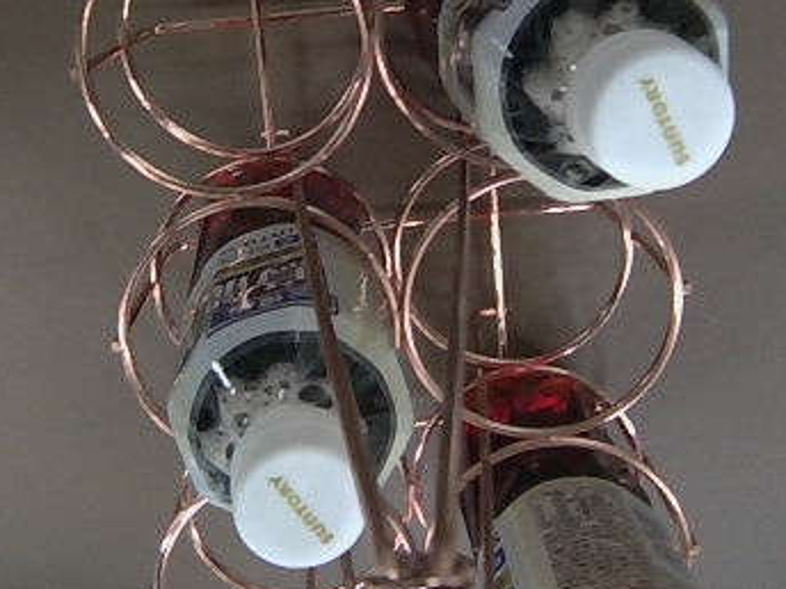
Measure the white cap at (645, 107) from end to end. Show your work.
Real size ≈ 3.8 cm
Opposite edges: (573, 71), (724, 147)
Apparent size = √((724 − 573)² + (147 − 71)²) = 169 px
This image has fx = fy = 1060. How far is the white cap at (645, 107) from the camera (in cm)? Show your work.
Distance = focal length × real size / apparent size = 1060 × 3.8 / 169 = 23.8 cm
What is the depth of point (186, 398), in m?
0.283
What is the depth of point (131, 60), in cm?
44.6
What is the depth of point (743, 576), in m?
0.467
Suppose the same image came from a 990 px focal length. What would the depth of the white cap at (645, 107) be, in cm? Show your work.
Distance = focal length × real size / apparent size = 990 × 3.8 / 169 = 22.3 cm
